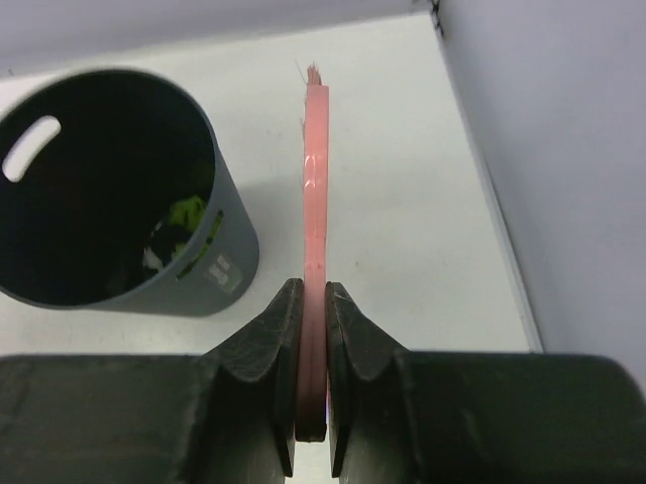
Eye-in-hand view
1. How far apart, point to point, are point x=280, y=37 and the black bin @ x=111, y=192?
36.2 centimeters
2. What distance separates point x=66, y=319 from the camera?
50.4 centimeters
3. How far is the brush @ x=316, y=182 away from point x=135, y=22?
60.2 centimeters
